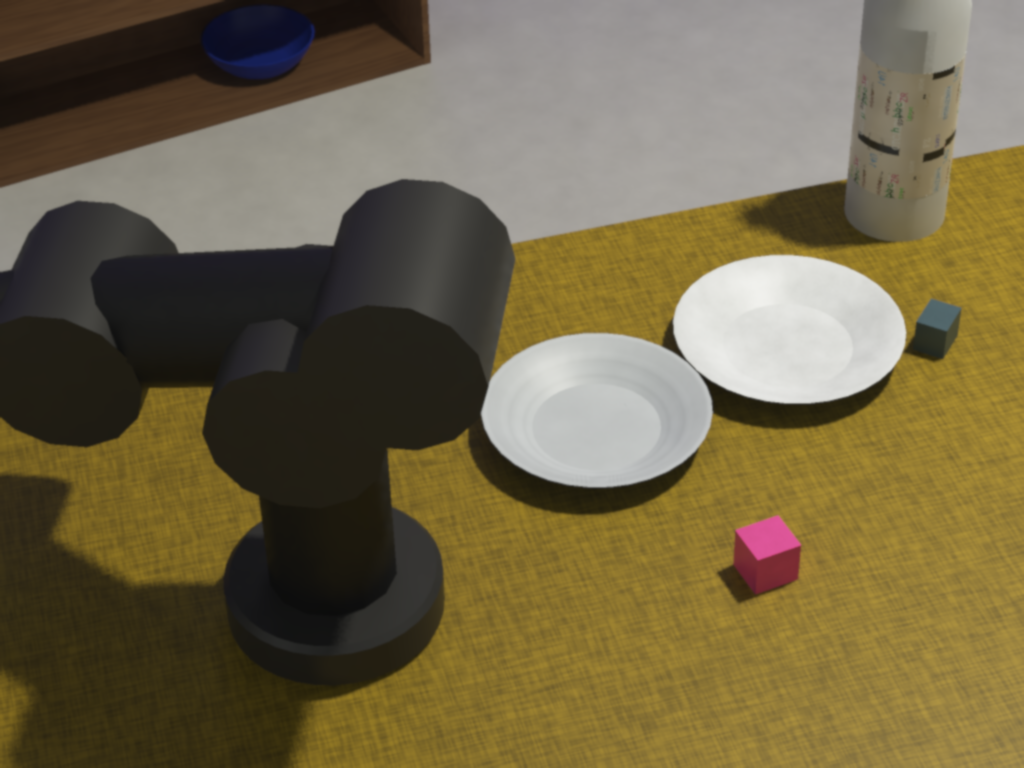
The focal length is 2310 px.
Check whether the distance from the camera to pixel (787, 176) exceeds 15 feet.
No.
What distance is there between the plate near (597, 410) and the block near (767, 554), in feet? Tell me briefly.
Around 0.6 feet, point to point.
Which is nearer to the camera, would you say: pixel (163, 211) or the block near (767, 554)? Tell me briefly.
Should be the block near (767, 554).
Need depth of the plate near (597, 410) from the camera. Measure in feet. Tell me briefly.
Around 5.2 feet.
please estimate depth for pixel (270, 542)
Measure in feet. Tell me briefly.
Somewhere near 4.6 feet.
